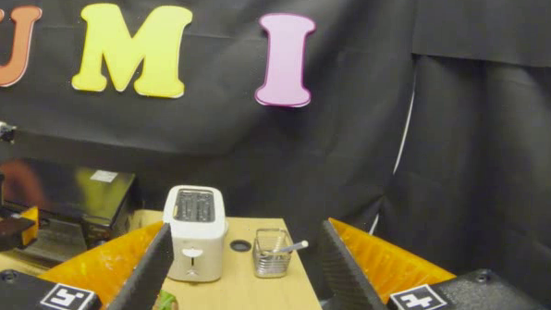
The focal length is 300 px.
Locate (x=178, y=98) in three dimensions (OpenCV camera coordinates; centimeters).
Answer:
(-27.5, -17.9, 79.9)

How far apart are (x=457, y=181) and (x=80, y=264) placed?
0.85 meters

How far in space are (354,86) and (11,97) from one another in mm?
1126

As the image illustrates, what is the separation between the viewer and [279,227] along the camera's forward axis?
787 millimetres

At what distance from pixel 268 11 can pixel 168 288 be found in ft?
2.75

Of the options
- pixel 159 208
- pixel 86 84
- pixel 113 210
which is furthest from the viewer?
pixel 159 208

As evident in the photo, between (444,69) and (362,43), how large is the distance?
27.8 cm

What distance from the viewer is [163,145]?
0.82 meters

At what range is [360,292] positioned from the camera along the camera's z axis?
3.73 inches

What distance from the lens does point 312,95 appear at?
0.86m

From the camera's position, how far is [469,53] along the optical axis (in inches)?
25.45

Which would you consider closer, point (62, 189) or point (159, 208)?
point (62, 189)

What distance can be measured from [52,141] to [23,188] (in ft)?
1.33

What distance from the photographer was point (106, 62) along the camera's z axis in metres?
0.72

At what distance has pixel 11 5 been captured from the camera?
54.1cm

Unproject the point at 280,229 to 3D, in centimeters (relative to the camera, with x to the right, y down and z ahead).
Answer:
(1.5, 19.3, 65.4)

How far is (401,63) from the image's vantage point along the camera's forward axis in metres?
0.87

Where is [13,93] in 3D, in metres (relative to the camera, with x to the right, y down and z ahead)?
(-0.841, -0.189, 0.656)

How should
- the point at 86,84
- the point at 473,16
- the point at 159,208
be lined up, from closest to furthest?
the point at 473,16 < the point at 86,84 < the point at 159,208

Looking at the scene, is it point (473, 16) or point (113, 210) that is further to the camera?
point (473, 16)

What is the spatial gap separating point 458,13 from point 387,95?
387mm

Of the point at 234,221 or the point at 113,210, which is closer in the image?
the point at 113,210

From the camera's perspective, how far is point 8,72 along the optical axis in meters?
0.63
